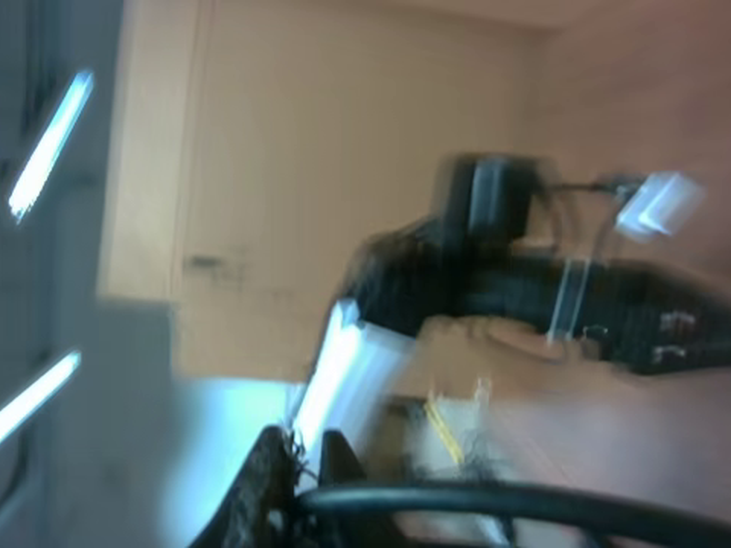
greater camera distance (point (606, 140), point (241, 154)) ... point (241, 154)
